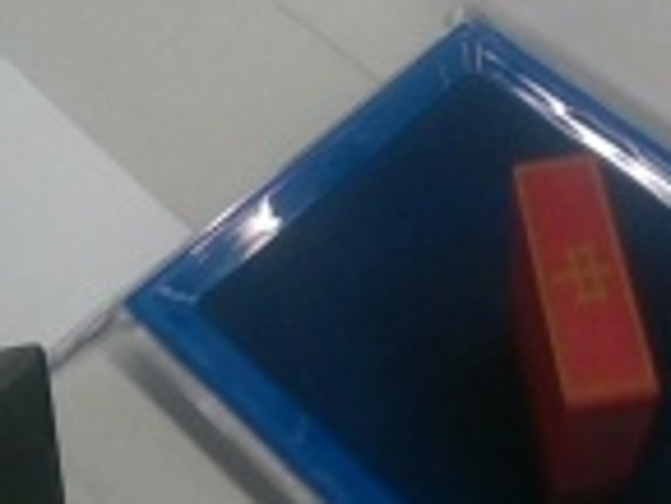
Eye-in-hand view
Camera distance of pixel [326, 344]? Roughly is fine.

157 mm

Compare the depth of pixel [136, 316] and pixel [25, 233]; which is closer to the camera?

Pixel [136, 316]

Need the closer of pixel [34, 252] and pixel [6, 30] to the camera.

Pixel [34, 252]

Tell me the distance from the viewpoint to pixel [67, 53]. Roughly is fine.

220 mm

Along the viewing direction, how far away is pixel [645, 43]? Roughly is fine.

201 mm

